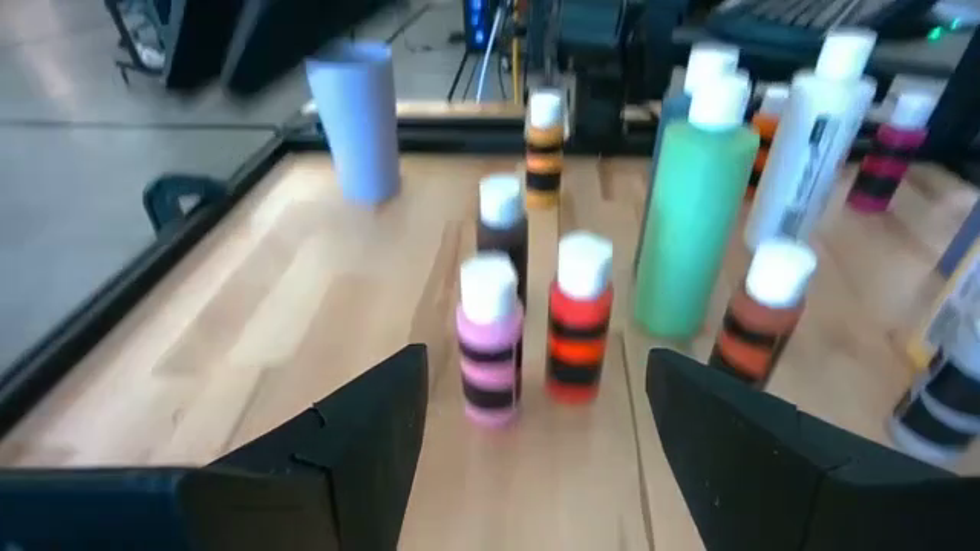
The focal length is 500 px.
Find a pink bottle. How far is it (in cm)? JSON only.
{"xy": [487, 311], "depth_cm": 23.1}
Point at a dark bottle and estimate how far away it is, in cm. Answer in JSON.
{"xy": [501, 224], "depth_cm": 30.2}
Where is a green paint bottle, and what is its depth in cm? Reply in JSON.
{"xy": [709, 150], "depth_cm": 25.0}
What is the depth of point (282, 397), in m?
0.301
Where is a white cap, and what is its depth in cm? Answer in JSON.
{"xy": [584, 247], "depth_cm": 24.7}
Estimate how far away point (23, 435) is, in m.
0.282
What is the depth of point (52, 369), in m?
0.309
